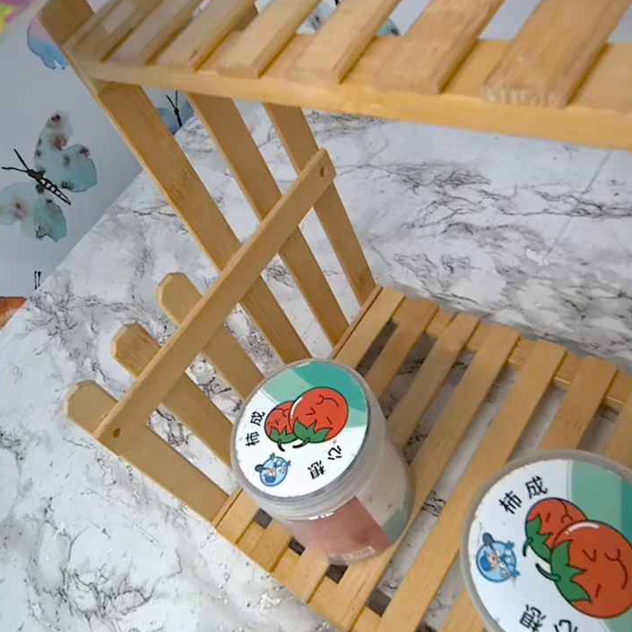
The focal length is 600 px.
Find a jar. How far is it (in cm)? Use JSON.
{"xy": [322, 470], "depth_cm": 29.9}
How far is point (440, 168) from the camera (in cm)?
54.1
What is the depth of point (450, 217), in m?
0.504
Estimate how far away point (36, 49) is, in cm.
67.8
